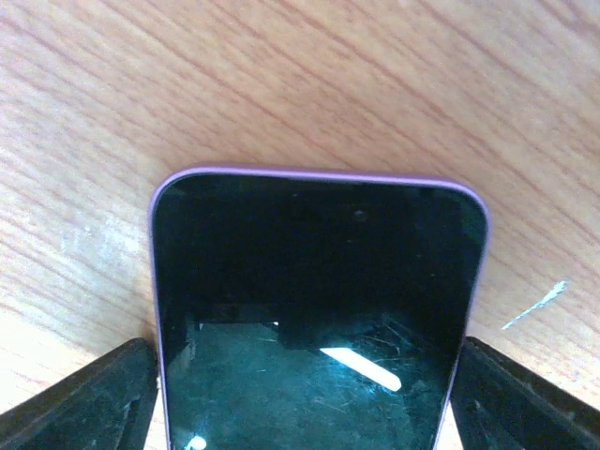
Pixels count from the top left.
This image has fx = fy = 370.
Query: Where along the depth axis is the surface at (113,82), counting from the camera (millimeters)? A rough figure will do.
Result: 75
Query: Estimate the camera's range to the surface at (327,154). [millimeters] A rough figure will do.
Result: 80
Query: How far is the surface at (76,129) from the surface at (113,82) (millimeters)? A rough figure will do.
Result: 13
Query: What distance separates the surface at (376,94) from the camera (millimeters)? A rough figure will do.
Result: 76
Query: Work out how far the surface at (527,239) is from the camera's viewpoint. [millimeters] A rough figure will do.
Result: 88
